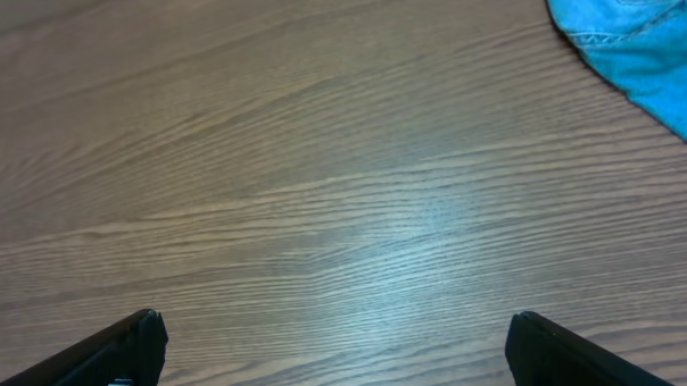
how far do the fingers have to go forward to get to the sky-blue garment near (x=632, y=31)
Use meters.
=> 0.265
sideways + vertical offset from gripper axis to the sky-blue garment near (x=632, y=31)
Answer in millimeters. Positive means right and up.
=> 246, 70
